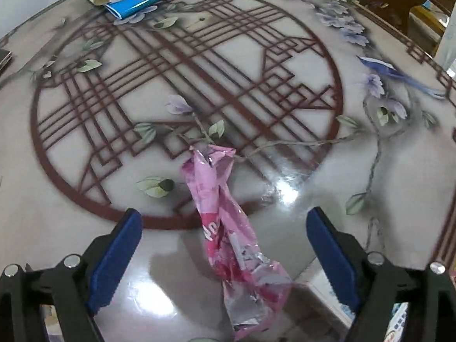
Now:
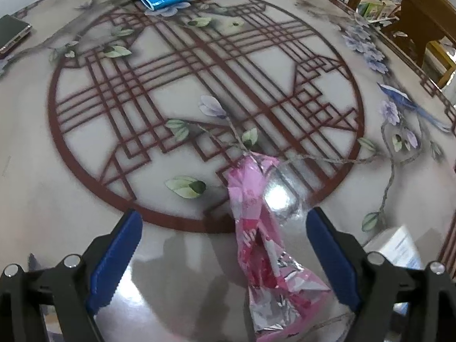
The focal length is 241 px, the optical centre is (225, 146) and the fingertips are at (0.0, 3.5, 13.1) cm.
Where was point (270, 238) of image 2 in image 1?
[234, 231]
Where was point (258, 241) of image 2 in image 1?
[225, 235]
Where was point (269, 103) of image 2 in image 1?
[236, 93]
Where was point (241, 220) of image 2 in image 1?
[201, 215]
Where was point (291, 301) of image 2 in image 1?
[260, 295]
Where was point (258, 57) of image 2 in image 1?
[224, 48]
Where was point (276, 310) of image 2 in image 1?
[251, 304]
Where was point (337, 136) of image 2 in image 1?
[312, 117]
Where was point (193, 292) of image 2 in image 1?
[168, 289]
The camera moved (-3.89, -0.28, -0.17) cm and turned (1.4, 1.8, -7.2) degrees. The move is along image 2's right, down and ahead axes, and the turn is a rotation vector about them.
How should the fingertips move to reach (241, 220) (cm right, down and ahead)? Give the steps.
In image 1: (201, 215)
Lens distortion: small
Without the rotation = (201, 215) rotated by (-1.4, -1.8, 7.2) degrees = (184, 218)
Parallax in x = 184 − 241 = -57 px
Pixels from centre = 184 − 225 = -41 px
Depth = (focal length × move right − pixels from centre × move ahead) / parallax = (241 × (-3.89) − (-41) × (-0.17)) / (-57) = (-937.49 − 6.97) / (-57) = -944.46 / (-57) = 16.6 cm
Right of the camera ≈ 1.2 cm
Down from the camera ≈ 5.3 cm
Offset = (right, down, depth) − fingertips = (1.2, 5.3, 16.6) − (0.0, 3.5, 13.1) = (1.2, 1.8, 3.5) cm
Between the fingers? no
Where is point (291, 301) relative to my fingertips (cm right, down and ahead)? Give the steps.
In image 1: (260, 295)
Lens distortion: too large to triangulate
Depth by eye ≈ 13.4 cm
Right of the camera ≈ 4.5 cm
Down from the camera ≈ 10.5 cm
Offset = (right, down, depth) − fingertips = (4.5, 10.5, 13.4) − (0.0, 3.5, 13.1) = (4.5, 7.0, 0.3) cm
Between the fingers? no
